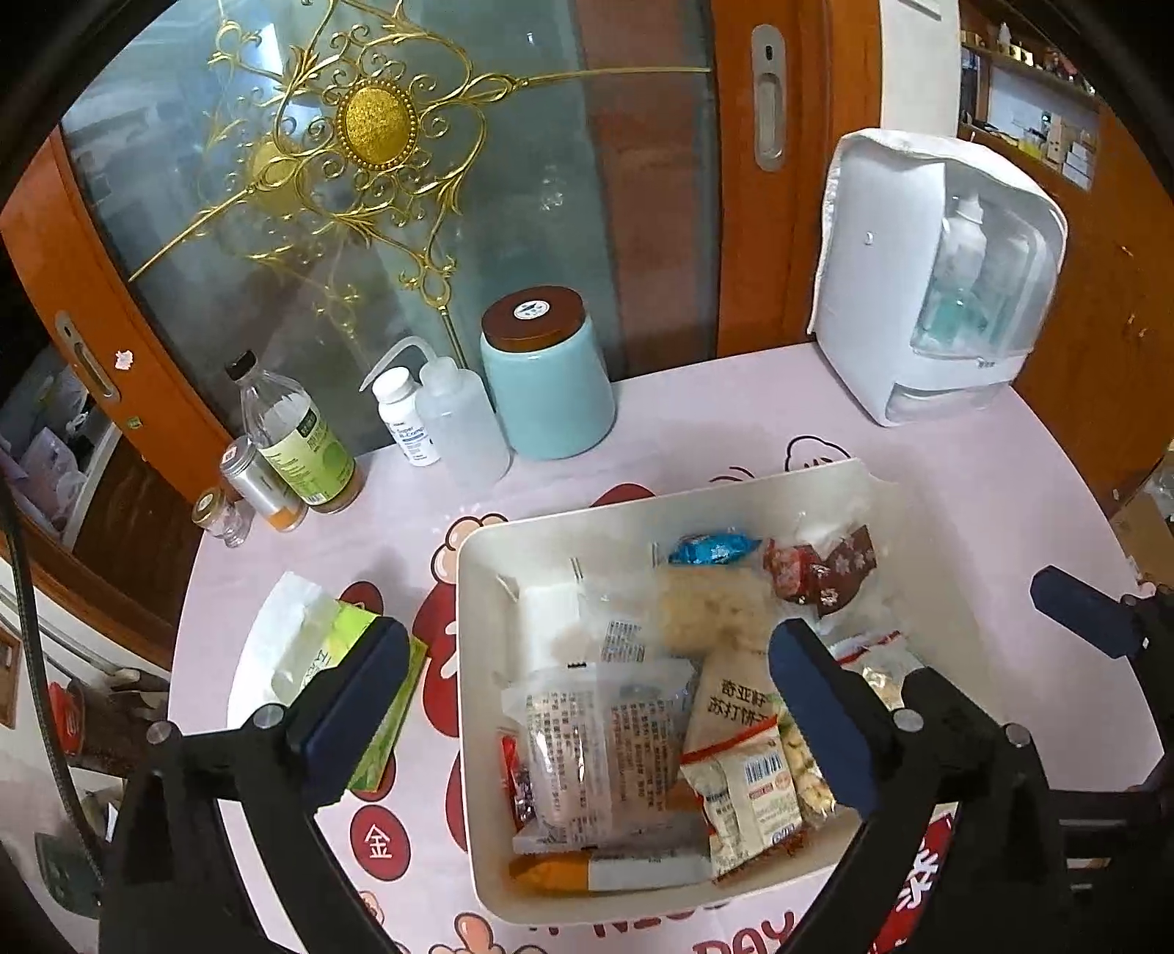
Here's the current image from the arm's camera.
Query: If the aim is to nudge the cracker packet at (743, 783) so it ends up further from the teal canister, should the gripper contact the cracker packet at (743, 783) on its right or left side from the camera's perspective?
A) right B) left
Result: B
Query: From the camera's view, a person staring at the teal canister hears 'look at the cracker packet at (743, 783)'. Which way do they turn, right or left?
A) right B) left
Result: A
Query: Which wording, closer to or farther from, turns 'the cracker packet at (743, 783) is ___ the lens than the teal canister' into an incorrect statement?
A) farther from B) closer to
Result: A
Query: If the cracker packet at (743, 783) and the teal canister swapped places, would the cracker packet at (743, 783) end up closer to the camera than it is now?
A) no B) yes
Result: A
